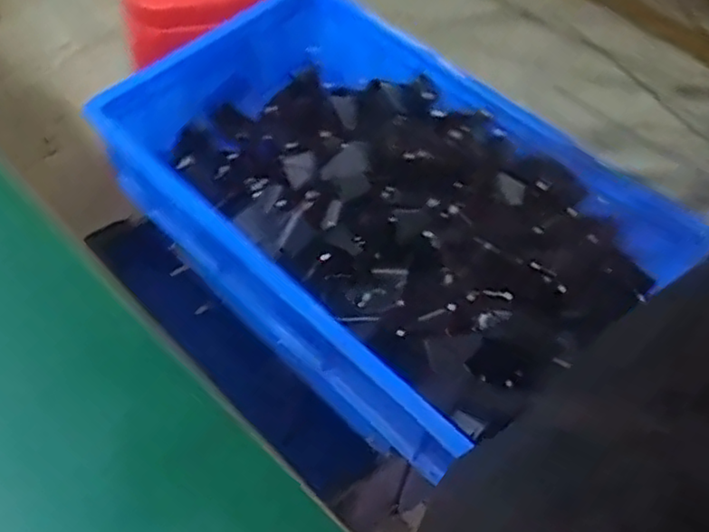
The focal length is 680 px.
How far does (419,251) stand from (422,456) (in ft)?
0.702

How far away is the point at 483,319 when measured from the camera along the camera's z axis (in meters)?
0.700

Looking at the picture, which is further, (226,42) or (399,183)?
(226,42)

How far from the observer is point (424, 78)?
2.855 feet

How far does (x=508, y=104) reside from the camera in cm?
82.9

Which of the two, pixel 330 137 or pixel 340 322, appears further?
pixel 330 137

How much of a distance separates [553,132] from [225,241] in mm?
405

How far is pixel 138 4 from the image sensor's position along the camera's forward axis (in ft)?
3.933

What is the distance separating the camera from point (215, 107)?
0.937 meters

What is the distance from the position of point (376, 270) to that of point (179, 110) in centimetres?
38.6

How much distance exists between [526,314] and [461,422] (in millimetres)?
138

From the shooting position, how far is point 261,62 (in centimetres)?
96.5

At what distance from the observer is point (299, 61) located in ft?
3.201

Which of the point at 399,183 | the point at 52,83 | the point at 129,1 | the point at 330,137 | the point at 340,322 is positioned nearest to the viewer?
the point at 340,322

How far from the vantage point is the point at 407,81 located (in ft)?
3.017

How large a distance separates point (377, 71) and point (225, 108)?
21.6 cm

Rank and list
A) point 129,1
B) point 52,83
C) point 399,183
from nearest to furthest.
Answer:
point 399,183
point 129,1
point 52,83

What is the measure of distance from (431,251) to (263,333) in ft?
0.864

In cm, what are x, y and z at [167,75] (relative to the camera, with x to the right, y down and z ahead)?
(-24.6, -25.0, 89.1)

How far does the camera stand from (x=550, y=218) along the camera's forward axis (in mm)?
756

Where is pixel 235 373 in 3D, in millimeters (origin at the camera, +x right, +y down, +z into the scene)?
(-160, 144, 913)

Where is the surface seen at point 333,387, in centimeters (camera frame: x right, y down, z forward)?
(-2.4, 13.9, 77.8)

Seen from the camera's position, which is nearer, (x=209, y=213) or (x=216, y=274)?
(x=209, y=213)
